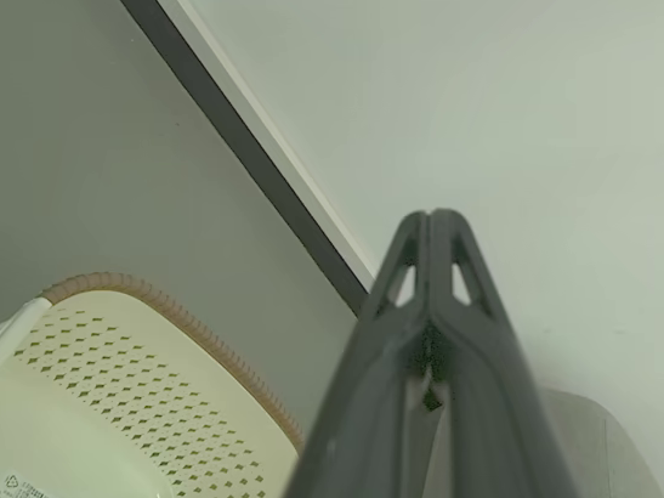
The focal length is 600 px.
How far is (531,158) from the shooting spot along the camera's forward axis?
0.67m

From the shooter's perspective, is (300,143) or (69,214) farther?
(300,143)

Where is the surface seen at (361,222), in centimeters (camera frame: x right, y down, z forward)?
(4.1, -3.6, 81.3)

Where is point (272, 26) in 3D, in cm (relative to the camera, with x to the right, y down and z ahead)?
(-6.5, -24.7, 65.5)

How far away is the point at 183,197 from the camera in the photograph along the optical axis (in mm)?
704

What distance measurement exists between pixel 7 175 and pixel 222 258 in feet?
0.83

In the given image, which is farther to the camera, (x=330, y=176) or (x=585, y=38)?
(x=330, y=176)

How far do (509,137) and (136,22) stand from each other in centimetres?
44.8

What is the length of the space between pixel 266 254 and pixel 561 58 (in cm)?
43.8

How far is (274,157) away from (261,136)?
0.03 meters

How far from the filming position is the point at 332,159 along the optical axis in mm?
770

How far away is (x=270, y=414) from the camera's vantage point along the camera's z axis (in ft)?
1.66

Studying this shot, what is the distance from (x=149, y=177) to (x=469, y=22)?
0.38 metres

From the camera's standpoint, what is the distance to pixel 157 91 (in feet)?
2.30

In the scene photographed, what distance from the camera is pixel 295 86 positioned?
70.5 centimetres

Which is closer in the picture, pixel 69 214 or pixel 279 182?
pixel 69 214

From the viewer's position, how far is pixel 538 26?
58.0 cm

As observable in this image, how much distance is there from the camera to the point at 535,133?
653 mm

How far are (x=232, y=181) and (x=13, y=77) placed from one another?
0.28 m

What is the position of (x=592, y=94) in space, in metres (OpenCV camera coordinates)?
(0.280, -0.167, 0.597)

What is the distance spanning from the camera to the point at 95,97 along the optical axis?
2.079ft
